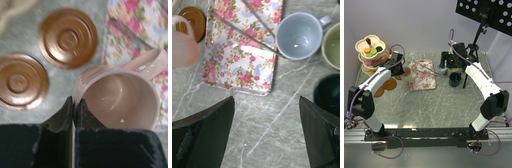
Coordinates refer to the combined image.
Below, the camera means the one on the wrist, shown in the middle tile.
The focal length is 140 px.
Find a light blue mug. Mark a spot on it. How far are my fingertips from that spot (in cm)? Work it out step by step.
Where the fingertips would meet: at (266, 99), depth ≈ 14.9 cm
Light blue mug: at (299, 35), depth ≈ 32.3 cm
Forward = object depth − fingertip depth = 32.3 − 14.9 = 17.4 cm
Right of the fingertips ≈ 7.0 cm
Down from the fingertips ≈ -12.7 cm
Distance = √(forward² + right² + down²) = √(17.4² + 7.0² + (-12.7)²) = 22.7 cm
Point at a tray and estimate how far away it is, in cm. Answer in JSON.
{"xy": [244, 43], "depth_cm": 38.4}
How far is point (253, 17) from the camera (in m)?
0.371
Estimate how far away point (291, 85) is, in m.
0.364
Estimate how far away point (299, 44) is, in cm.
33.7
